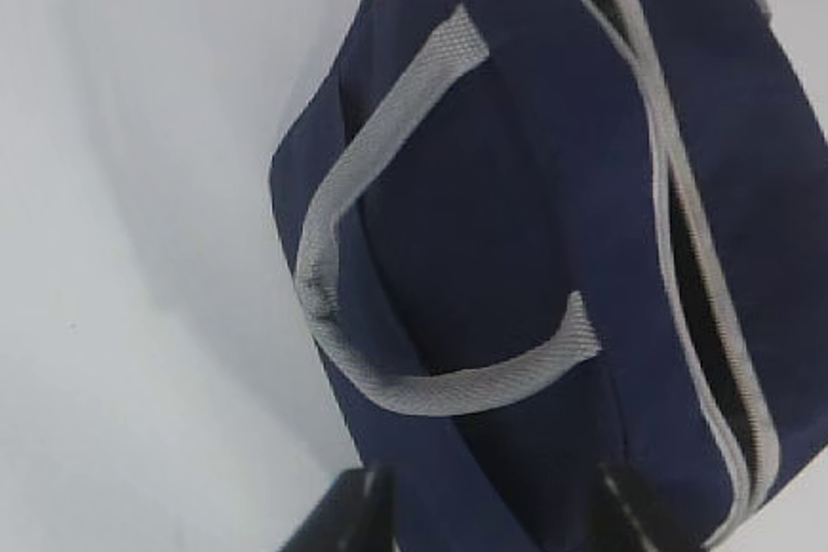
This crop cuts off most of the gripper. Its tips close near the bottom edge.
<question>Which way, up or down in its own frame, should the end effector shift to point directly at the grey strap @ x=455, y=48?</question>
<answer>up</answer>
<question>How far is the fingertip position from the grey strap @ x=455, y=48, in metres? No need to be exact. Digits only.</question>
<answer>0.21</answer>
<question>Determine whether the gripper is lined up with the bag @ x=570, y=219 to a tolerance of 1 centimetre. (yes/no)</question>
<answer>no</answer>
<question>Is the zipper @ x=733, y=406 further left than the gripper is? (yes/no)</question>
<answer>no</answer>
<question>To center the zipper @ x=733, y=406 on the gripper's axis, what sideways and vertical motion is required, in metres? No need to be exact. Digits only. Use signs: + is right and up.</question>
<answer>[0.08, -0.07]</answer>
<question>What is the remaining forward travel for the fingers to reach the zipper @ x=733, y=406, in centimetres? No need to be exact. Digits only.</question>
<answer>17</answer>
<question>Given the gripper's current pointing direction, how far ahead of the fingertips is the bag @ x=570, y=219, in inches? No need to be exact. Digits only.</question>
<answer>7</answer>
